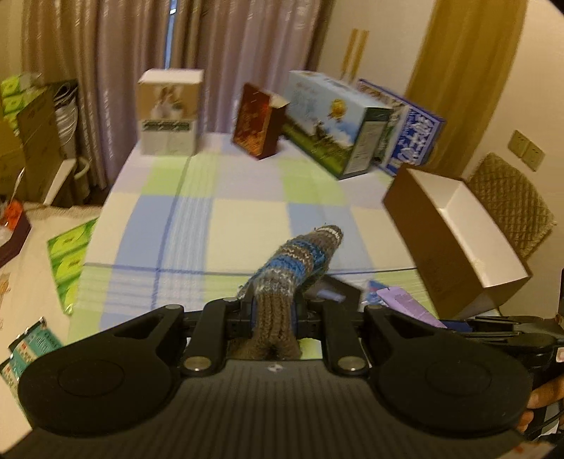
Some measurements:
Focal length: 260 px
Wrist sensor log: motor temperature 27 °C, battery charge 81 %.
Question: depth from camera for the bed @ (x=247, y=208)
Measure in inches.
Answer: About 20 inches

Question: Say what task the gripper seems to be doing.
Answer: Holding or moving a brownish, furry-looking item

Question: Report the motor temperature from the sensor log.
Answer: 27 °C

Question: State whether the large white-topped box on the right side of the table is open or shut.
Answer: It looks open at the top.

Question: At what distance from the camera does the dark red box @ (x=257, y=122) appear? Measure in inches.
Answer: About 23 inches

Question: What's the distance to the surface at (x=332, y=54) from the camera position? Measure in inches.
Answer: About 43 inches

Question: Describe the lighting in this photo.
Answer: Bright, with dappled light spots

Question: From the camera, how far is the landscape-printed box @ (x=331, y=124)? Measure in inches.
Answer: About 23 inches

